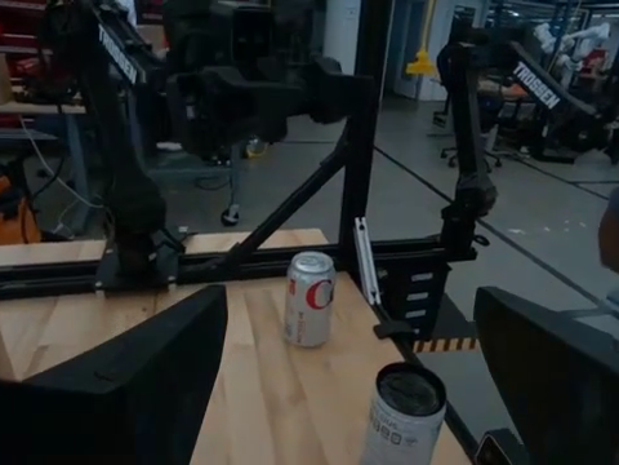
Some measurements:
Operator: What lateral correction lines the TCP up with the silver cola can at <311, 273>?
Robot: Close to 2.8 cm to the left.
Operator: Does the end effector need a leftward or rightward shift to align with the pale can at <408, 407>?
Robot: The pale can at <408, 407>? right.
Operator: Looking at the wrist camera feed, what's the up/down separation between the pale can at <408, 407> and the gripper's pointing line?
Robot: Approximately 16.6 cm down.
